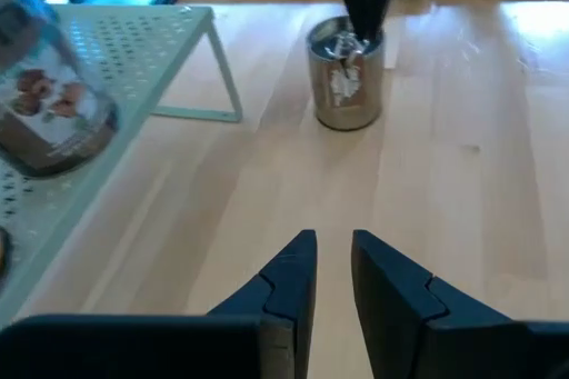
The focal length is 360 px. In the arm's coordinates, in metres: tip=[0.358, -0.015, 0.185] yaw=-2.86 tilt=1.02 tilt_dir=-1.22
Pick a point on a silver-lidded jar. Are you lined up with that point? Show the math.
Silver-lidded jar: at (30, 102)
Spot straight below the gripper: (343, 373)
Error right in the picture ~ -0.151 m
Error up in the picture ~ 0.093 m
Picture right, in the arm's axes = (cos(yaw), sin(yaw)) = (cos(-2.86), sin(-2.86)) = (-0.961, -0.278)
Picture up, in the arm's axes = (-sin(yaw), cos(yaw)) = (0.278, -0.961)
Move = error right * picture right + error up * picture up = -0.151 * (-0.961, -0.278) + 0.093 * (0.278, -0.961) = (0.171, -0.047) m
New position = tip + move = (0.358, -0.015) + (0.171, -0.047) = (0.529, -0.062) m
Distance to move = sqrt(0.171**2 + (-0.047)**2) = 0.177 m
Lined up (within 0.02 m)? 0.177 >= 0.02, so no
